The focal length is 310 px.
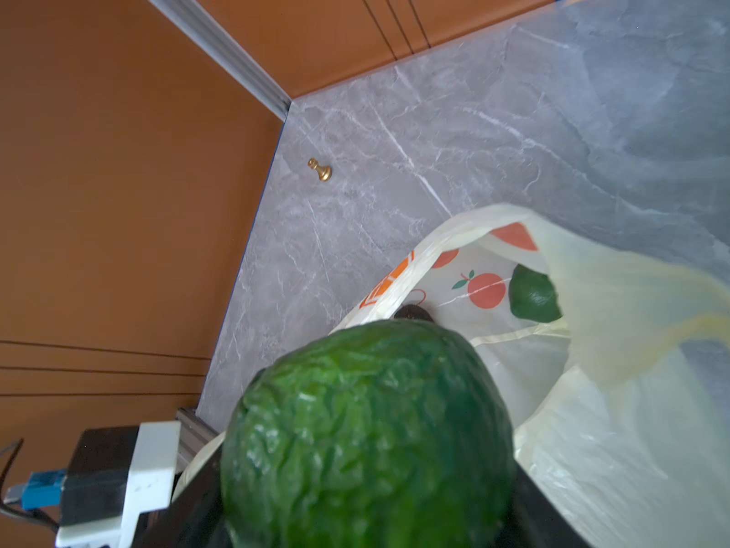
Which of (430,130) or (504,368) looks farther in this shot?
(430,130)

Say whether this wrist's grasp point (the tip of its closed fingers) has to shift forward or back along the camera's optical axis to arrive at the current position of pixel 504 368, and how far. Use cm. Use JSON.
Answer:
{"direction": "forward", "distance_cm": 24.8}

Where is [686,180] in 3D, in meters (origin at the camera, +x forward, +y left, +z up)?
(0.297, -0.316, 0.086)

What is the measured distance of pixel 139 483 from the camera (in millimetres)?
160

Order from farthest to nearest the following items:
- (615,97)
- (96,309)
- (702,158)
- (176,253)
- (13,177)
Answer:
(176,253)
(96,309)
(13,177)
(615,97)
(702,158)

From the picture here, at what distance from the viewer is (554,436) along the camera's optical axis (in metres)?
0.22

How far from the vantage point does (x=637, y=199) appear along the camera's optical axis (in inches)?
12.39

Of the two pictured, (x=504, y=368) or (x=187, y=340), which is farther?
(x=187, y=340)

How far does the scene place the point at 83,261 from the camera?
53.3cm

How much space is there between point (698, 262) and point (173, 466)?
43.5 centimetres

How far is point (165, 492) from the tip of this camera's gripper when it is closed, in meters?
0.14

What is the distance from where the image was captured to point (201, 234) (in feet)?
2.22

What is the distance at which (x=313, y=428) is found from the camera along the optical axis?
6.1cm

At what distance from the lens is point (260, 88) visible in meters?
0.75

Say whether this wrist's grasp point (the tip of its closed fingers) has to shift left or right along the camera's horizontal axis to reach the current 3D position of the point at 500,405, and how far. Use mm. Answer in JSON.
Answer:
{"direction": "right", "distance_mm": 32}

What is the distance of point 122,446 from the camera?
167mm

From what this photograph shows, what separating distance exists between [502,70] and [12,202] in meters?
0.76

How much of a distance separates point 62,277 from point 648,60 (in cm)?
87.8

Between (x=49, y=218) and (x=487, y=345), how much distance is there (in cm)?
68.7

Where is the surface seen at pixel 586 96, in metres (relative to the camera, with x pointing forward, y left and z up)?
(0.370, -0.273, 0.205)

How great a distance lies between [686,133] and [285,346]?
584 mm

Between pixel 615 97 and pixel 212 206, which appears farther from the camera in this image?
pixel 212 206

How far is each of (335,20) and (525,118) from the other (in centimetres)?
40.7

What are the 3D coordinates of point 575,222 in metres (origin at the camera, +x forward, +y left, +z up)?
(0.342, -0.237, 0.055)

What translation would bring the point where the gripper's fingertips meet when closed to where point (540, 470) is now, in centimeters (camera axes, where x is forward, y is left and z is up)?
(11.6, -12.0, -7.7)

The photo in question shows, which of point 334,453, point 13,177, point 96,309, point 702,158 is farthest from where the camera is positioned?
point 96,309

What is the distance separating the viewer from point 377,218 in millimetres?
507
